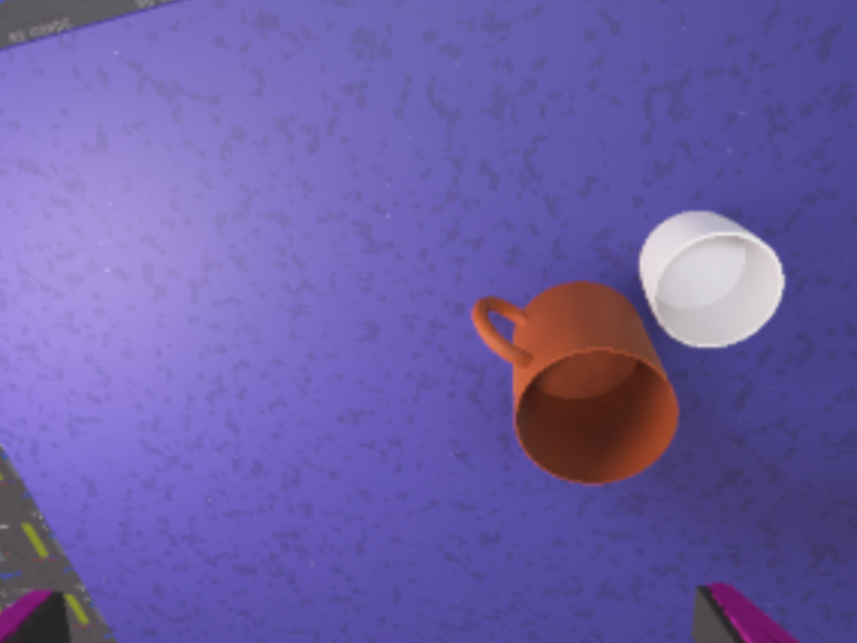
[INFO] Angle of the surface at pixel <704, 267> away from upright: 90°
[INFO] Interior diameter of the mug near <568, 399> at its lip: 8.9 cm
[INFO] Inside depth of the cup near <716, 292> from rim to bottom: 5.1 cm
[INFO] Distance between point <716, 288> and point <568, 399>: 12.6 cm
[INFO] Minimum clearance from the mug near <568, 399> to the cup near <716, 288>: 1.1 cm
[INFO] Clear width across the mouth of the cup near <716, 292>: 6.8 cm
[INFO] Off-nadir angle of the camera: 25°
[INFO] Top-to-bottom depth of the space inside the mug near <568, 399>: 9.8 cm
